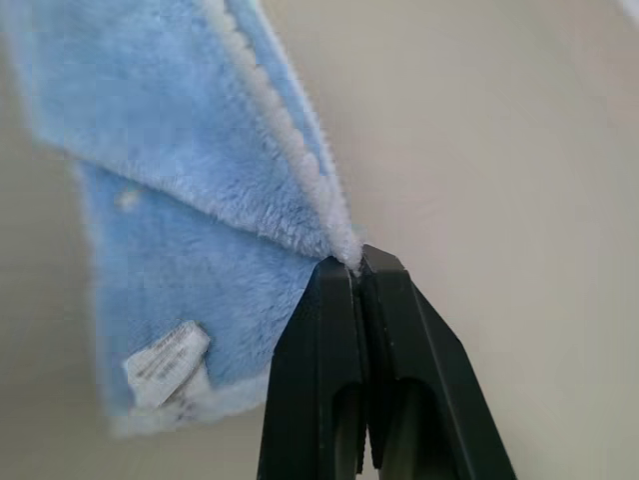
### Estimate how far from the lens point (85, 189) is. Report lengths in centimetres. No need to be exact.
13 centimetres

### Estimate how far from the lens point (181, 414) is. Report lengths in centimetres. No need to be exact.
11 centimetres

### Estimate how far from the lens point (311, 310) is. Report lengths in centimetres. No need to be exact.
7 centimetres

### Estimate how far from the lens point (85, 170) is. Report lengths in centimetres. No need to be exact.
13 centimetres

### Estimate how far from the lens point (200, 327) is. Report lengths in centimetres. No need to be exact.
11 centimetres

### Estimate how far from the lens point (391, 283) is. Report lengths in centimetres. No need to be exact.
7 centimetres

